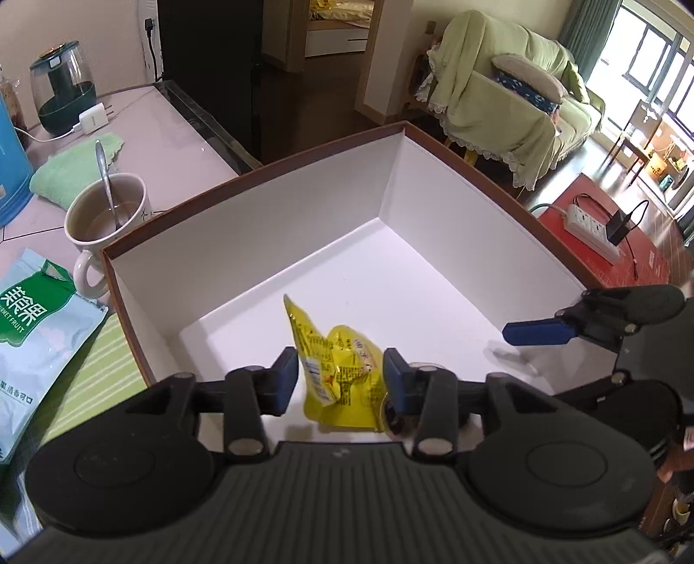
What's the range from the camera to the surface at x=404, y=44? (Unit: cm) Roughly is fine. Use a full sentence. The surface at x=404, y=44 sits 141 centimetres from the camera.
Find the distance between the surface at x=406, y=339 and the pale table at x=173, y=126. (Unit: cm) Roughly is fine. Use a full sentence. The pale table at x=173, y=126 lies at a distance from the surface at x=406, y=339 of about 44 centimetres.
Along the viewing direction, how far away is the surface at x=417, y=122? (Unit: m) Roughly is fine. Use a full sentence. Looking through the camera, the surface at x=417, y=122 is about 1.89 metres away.
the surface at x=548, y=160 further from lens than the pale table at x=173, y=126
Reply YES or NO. YES
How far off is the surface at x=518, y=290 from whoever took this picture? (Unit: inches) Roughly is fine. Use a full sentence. Looking through the camera, the surface at x=518, y=290 is about 9 inches away.
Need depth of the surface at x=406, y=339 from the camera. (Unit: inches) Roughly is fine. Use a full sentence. The range from the camera to the surface at x=406, y=339 is 10 inches.
